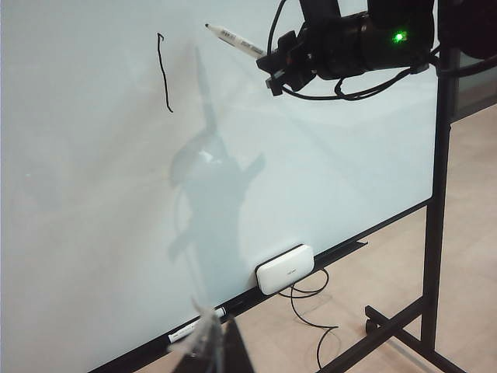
1. How far in front of the end effector tip, along its axis, is the marker at (235,40)? Measure in inches. Roughly is fine. Leave out the unit.
18
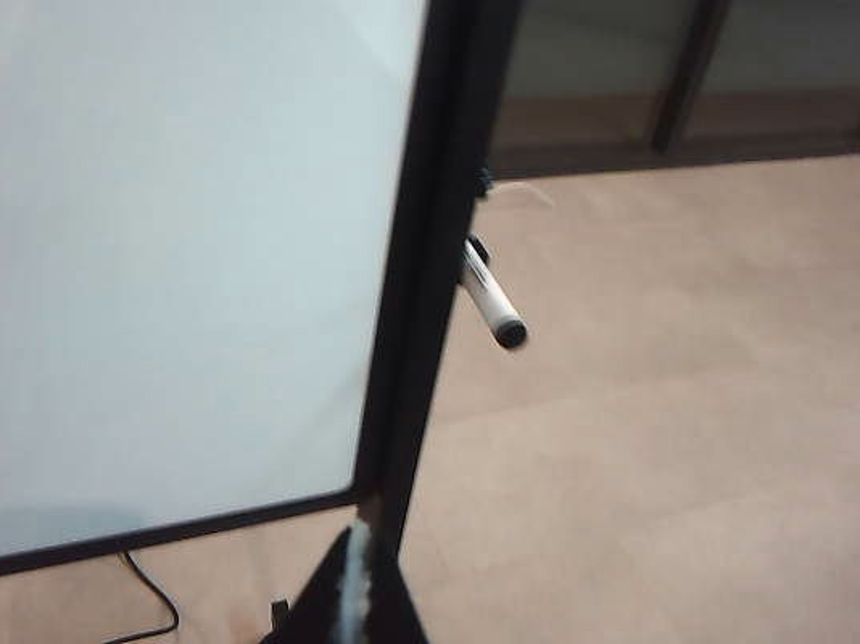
2. How far in front of the end effector tip, along its axis, is the whiteboard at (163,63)? Measure in inches. Roughly is fine. Leave out the unit.
8
